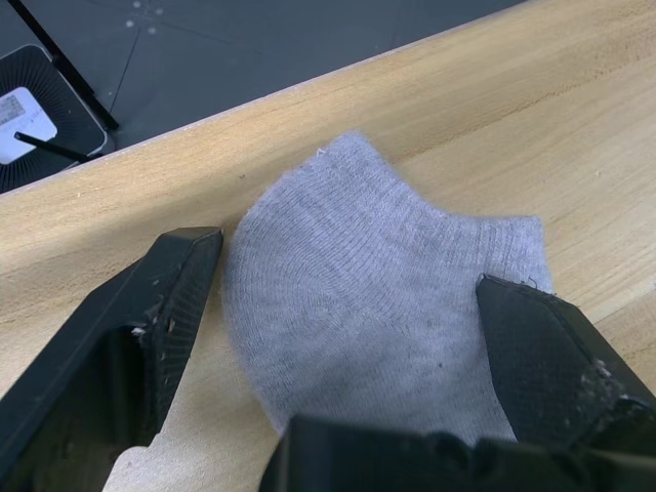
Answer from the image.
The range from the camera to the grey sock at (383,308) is 10.3 cm.
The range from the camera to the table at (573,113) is 13.4 cm.
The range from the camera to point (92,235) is 10.6 cm.
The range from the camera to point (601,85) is 13.8 cm.
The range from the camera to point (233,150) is 11.4 cm.
